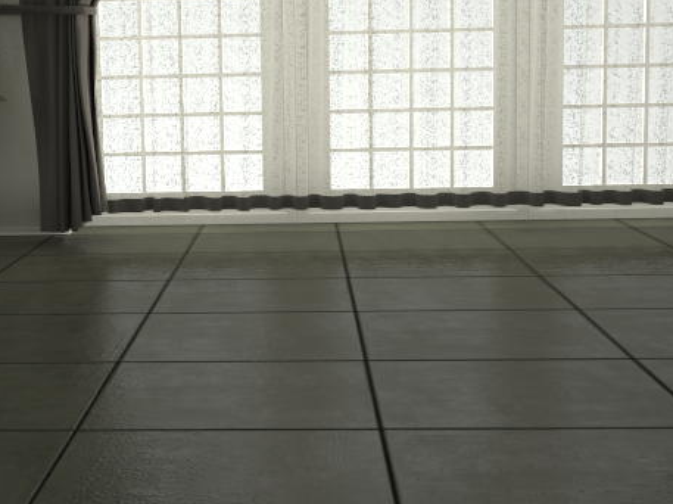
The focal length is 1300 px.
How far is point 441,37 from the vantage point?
5.37 meters

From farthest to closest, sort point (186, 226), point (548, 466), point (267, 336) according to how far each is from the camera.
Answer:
point (186, 226)
point (267, 336)
point (548, 466)

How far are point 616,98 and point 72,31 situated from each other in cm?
221

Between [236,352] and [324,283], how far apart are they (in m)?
1.03

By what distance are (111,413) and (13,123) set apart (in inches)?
121

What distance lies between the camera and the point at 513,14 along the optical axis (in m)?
5.65

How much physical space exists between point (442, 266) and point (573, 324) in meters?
1.06

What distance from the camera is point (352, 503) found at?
6.82 feet

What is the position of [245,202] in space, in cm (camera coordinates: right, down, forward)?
(-38, -20, 536)

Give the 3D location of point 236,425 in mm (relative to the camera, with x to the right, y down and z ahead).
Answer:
(-195, 336, 2523)

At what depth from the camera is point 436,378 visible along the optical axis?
2.91 metres

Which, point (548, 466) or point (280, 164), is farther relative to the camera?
point (280, 164)

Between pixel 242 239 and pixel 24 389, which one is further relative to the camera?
pixel 242 239

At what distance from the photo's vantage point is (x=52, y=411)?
8.58ft

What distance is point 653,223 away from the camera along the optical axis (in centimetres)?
561

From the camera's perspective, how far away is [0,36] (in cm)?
535

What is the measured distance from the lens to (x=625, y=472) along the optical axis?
7.37ft

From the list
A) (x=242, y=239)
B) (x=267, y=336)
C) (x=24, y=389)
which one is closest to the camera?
(x=24, y=389)

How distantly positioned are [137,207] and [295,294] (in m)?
1.61

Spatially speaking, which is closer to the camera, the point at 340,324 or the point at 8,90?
the point at 340,324

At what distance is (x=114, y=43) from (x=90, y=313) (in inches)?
75.3

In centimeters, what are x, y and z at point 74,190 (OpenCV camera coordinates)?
(-104, -24, 509)

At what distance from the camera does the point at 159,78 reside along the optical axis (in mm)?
5343
